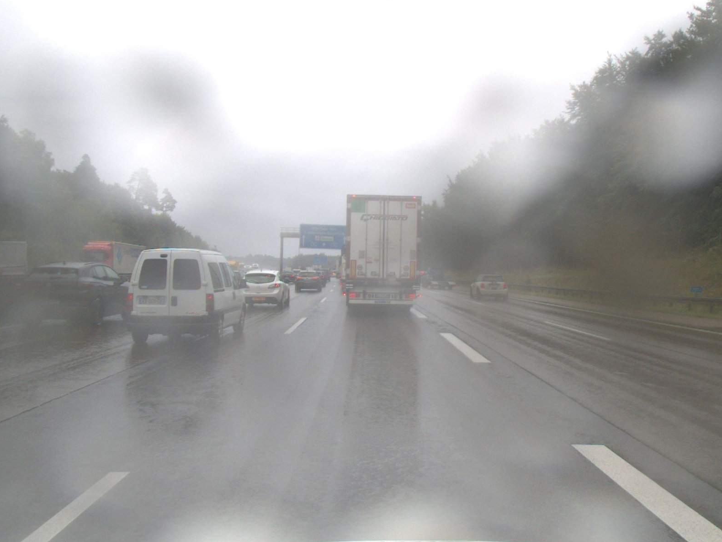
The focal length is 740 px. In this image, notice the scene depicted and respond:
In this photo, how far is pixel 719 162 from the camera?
1750 inches

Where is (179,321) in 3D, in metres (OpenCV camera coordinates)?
(-3.53, 0.93, 14.55)

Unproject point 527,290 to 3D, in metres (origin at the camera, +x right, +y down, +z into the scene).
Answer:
(13.91, 1.56, 61.14)

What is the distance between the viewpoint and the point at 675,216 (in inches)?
1878

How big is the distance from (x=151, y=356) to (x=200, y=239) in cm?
234

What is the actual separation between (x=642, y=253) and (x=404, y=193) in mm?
35817

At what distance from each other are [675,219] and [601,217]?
67.7 ft

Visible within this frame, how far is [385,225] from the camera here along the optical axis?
25369 millimetres

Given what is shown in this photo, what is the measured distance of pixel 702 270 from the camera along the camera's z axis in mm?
36466

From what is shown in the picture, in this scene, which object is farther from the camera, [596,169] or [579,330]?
[596,169]

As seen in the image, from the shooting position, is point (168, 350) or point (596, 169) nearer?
point (168, 350)

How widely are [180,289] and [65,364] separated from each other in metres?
5.36

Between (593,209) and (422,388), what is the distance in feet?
163

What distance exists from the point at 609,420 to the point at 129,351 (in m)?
9.74

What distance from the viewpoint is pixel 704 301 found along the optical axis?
3257cm

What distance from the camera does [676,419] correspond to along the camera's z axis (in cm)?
762

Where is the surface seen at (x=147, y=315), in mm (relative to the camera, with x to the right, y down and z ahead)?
(-4155, 831, 14528)

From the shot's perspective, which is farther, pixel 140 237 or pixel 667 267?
pixel 667 267

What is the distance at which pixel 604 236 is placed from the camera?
2699 inches

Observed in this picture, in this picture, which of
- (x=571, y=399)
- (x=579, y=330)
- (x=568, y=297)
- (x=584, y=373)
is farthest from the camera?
(x=568, y=297)

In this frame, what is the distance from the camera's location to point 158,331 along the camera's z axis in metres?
14.4

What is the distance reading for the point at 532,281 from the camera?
64.0 meters

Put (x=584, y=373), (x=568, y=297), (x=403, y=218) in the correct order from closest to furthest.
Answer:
(x=584, y=373)
(x=403, y=218)
(x=568, y=297)
